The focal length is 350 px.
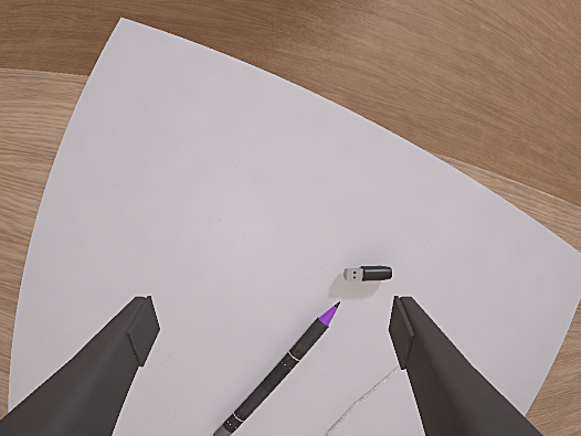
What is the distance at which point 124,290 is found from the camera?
8.68 inches

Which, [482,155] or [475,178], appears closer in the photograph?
[475,178]

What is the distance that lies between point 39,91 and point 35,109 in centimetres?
1.4

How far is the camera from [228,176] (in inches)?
8.91

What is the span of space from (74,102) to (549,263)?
438 mm

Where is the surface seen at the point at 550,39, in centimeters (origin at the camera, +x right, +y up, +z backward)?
(119.9, 82.5, -116.0)

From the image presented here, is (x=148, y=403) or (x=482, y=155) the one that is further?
(x=482, y=155)

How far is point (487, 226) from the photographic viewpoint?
26.6 centimetres

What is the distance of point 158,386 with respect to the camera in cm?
23.0

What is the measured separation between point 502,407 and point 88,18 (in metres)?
1.246

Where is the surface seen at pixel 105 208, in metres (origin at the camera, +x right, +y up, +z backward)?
(-0.124, 0.006, -0.214)

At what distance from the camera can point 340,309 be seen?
24.8 cm

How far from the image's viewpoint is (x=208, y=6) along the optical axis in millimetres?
921

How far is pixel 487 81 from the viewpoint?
1107 millimetres

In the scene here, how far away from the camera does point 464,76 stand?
3.568ft

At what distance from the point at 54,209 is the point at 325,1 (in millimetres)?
1073

